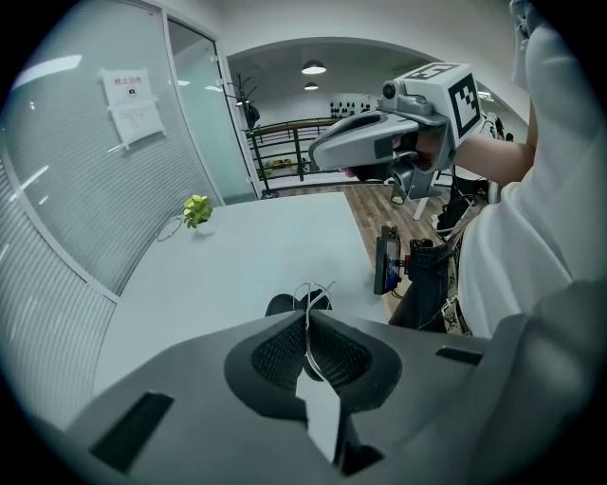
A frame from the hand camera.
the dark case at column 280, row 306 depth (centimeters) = 28.4
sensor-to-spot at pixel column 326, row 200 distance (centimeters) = 57.4
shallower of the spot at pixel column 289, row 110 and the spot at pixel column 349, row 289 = spot at pixel column 349, row 289
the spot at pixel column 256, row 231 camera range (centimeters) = 49.0
